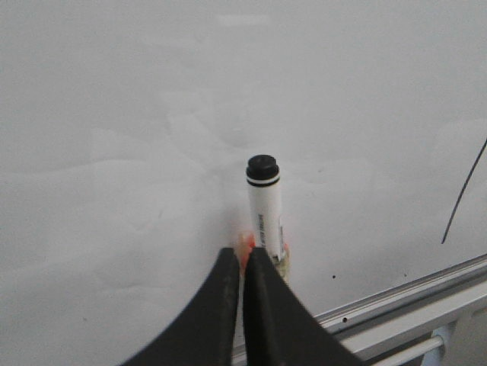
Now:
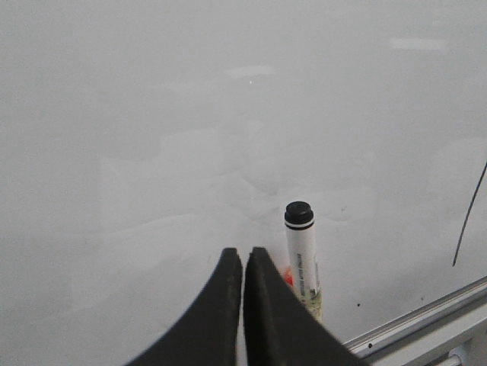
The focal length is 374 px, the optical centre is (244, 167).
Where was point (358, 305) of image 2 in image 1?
[333, 277]
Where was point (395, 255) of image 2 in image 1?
[377, 227]
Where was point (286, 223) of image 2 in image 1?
[247, 179]
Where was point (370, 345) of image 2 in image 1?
[345, 320]
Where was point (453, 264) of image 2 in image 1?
[442, 242]
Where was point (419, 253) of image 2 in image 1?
[405, 226]
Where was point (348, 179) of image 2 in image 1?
[328, 137]
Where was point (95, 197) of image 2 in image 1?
[17, 131]
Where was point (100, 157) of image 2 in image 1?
[21, 82]
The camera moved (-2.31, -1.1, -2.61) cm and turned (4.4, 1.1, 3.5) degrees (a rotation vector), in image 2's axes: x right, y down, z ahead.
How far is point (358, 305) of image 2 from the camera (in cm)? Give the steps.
Same point in image 1: (333, 277)
Lens distortion: small
Corrected for the turn = (333, 277) rotated by (-4.4, -1.1, -3.5) degrees = (335, 303)
Parallax in x = 335 - 358 = -23 px
Pixels from centre = 335 - 244 = 91 px
Depth = (focal length * move right - pixels from centre * move ahead) / parallax = (374 * (-2.31) - 91 * (-2.61)) / (-23) = (-863.94 - (-237.51)) / (-23) = -626.43 / (-23) = 27.2 cm
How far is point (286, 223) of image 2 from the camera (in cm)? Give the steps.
Same point in image 1: (247, 179)
Lens distortion: small
Corrected for the turn = (247, 179) rotated by (-4.4, -1.1, -3.5) degrees = (241, 208)
Parallax in x = 241 - 286 = -45 px
Pixels from centre = 241 - 244 = -3 px
Depth = (focal length * move right - pixels from centre * move ahead) / parallax = (374 * (-2.31) - (-3) * (-2.61)) / (-45) = (-863.94 - 7.83) / (-45) = -871.77 / (-45) = 19.4 cm
